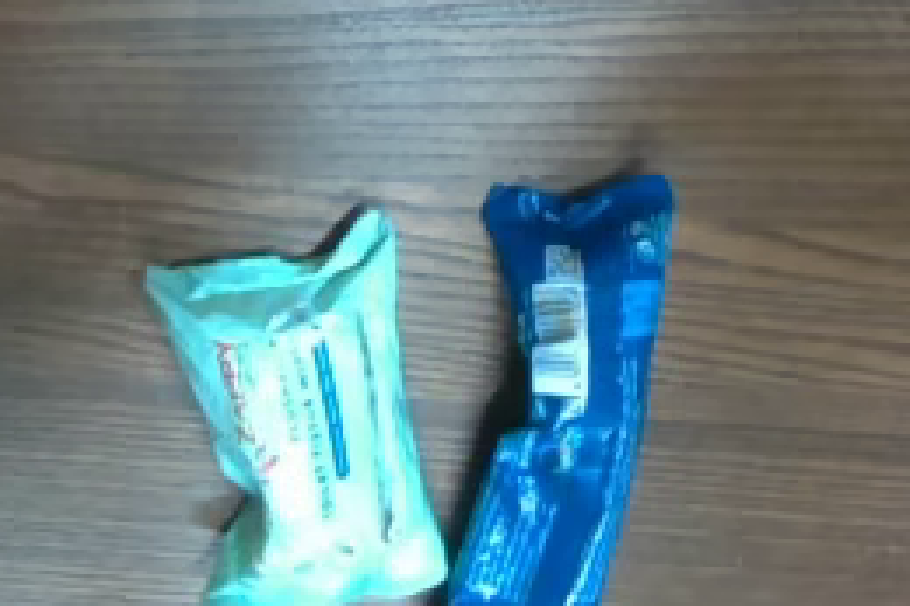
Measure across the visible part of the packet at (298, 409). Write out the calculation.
Actual size ≈ 11.2 cm
Edge pixels: (270, 258), (335, 602)
Size in the image = sqrt((335 - 270)^2 + (602 - 258)^2) = 350 px
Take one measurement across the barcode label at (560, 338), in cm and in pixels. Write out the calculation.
Actual size ≈ 3.5 cm
Edge pixels: (560, 285), (560, 397)
Size in the image = 397 - 285 = 112 px
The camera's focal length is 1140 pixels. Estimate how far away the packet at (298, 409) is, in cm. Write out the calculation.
Distance from the camera = focal length * actual size / size in the image = 1140 * 11.2 / 350 = 36.5 cm
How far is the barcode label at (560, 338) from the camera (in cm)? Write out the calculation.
Distance from the camera = focal length * actual size / size in the image = 1140 * 3.5 / 112 = 35.6 cm
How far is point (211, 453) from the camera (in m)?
0.381
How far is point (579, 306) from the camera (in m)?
0.360
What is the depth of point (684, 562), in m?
0.410
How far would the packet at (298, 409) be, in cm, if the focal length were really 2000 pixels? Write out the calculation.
Distance from the camera = focal length * actual size / size in the image = 2000 * 11.2 / 350 = 64.0 cm
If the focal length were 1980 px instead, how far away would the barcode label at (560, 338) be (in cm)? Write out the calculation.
Distance from the camera = focal length * actual size / size in the image = 1980 * 3.5 / 112 = 61.9 cm
